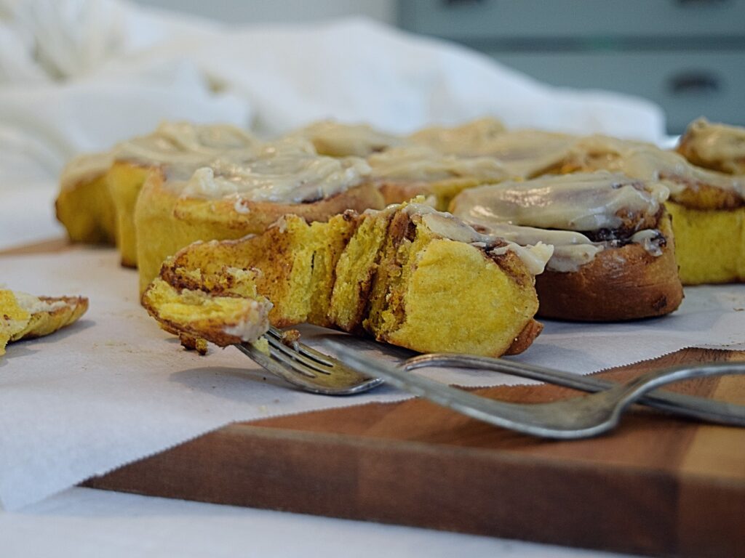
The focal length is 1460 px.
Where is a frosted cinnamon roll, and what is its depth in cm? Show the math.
Position in the image: (244, 197)
Opposite edges: (134, 221), (367, 168)
Size in pixels = sqrt((367 - 134)**2 + (221 - 168)**2) = 239 px
Real size ~ 9.4 cm
Distance = focal length * real size / size in pixels = 1460 * 9.4 / 239 = 57.4 cm
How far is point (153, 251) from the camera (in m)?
0.598
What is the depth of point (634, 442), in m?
0.418
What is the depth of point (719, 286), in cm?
61.2
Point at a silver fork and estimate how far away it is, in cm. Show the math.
Position in the image: (308, 368)
Opposite edges: (236, 345), (375, 386)
Size in pixels = sqrt((375 - 236)**2 + (386 - 345)**2) = 145 px
Real size ~ 4.7 cm
Distance = focal length * real size / size in pixels = 1460 * 4.7 / 145 = 47.3 cm
